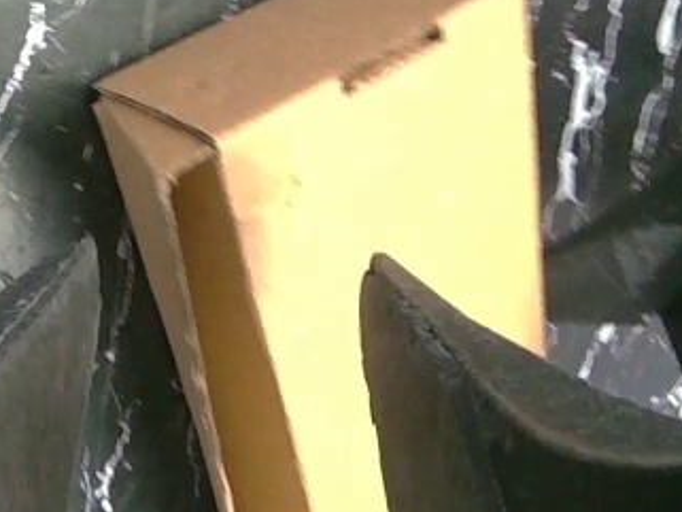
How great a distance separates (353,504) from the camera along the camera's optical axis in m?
0.22

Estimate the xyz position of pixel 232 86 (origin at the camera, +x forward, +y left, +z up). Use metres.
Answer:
(0.168, 0.022, 0.035)

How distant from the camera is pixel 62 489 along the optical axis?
4.77 inches

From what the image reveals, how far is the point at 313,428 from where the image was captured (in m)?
0.20

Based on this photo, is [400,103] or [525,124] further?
[525,124]

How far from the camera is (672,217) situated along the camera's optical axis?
282 millimetres

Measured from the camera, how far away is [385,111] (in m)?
0.17

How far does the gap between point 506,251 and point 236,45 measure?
92 millimetres

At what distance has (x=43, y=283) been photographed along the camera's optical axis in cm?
11.8

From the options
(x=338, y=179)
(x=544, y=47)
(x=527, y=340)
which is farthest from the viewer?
(x=544, y=47)

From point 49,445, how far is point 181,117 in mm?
71

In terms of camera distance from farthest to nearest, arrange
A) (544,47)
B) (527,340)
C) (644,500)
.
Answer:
(544,47) → (527,340) → (644,500)

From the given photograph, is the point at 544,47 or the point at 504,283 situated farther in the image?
the point at 544,47

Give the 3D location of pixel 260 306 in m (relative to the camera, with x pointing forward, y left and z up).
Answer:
(0.172, 0.017, -0.010)

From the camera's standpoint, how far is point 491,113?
0.660 feet

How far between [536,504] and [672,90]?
342 mm

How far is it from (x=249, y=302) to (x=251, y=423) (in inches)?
1.87

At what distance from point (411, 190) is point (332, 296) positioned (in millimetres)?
30

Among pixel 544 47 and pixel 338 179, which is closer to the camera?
pixel 338 179

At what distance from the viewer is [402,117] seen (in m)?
0.18

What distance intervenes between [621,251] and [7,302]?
226 mm

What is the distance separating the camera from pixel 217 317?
18.8 cm

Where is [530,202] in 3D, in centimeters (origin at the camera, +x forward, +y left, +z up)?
(22.7, -4.9, 1.5)
